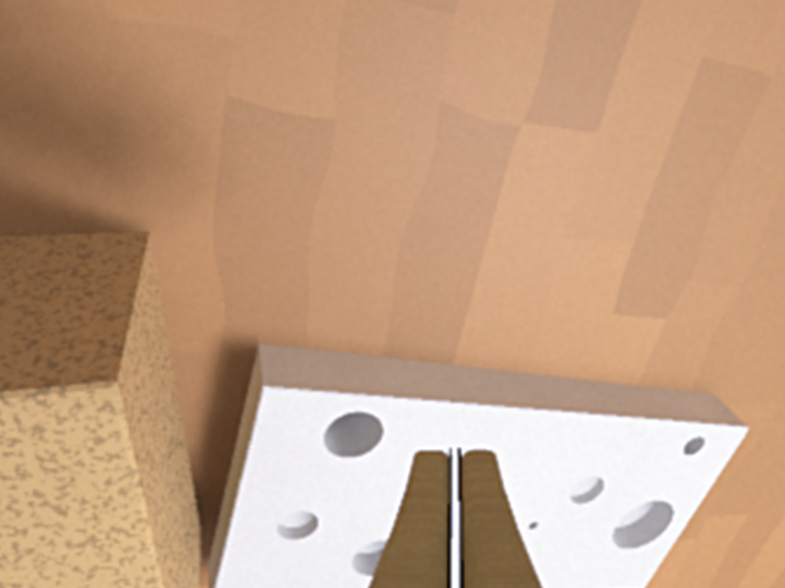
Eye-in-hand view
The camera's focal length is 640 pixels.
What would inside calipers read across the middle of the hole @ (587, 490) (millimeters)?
14 mm.
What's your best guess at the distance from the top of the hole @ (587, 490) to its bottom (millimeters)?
5 mm.
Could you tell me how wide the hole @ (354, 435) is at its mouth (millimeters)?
17 mm.
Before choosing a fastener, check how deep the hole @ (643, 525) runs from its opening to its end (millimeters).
11 mm.
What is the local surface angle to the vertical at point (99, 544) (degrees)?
90°.
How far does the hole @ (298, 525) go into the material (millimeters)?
5 mm.
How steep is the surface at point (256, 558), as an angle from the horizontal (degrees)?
0°.
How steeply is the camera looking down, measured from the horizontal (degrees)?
58°.
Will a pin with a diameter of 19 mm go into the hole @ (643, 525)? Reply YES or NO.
YES.
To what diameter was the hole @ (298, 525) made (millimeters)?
12 mm.
